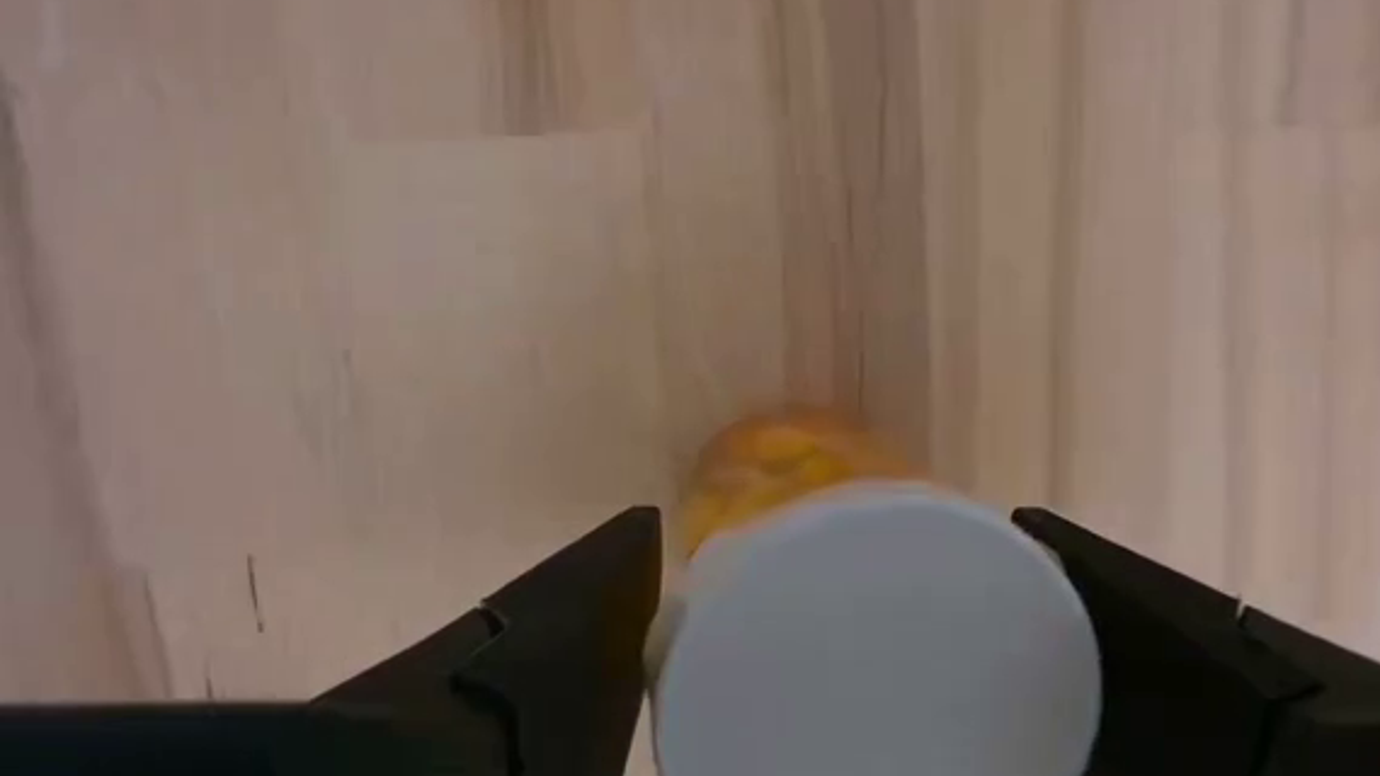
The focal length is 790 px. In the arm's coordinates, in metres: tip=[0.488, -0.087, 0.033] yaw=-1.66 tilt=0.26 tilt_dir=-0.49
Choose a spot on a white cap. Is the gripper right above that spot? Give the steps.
White cap: pixel (867, 653)
Going straight down, the gripper lands at: (847, 537)
Error right in the image: about -0.005 m (as if seen from straight overhead; perspective puts the point's pixel right of the landing spot)
Error up in the image: about -0.001 m
Image right, in the arm's axes = (cos(yaw), sin(yaw)) = (cos(-1.66), sin(-1.66)) = (-0.089, -0.996)
Image up, in the arm's axes = (-sin(yaw), cos(yaw)) = (0.996, -0.089)
Move = error right * image right + error up * image up = -0.005 * (-0.089, -0.996) + (-0.001) * (0.996, -0.089) = (-0.001, 0.005) m
New position = tip + move = (0.488, -0.087) + (-0.001, 0.005) = (0.487, -0.082) m
Distance to move = sqrt((-0.001)^2 + 0.005^2) = 0.005 m
Lined up (within 0.02 m)? 0.005 < 0.02, so yes
